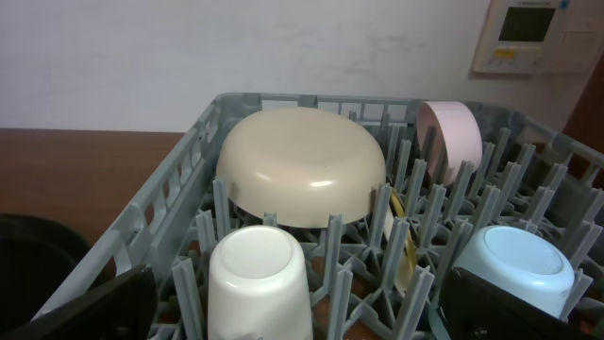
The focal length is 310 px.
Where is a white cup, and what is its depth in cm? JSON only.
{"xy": [259, 302], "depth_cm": 16.8}
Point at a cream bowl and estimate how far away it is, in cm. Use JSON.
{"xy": [300, 169], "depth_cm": 29.2}
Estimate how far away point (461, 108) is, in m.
0.378
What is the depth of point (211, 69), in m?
0.559
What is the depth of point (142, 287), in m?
0.086
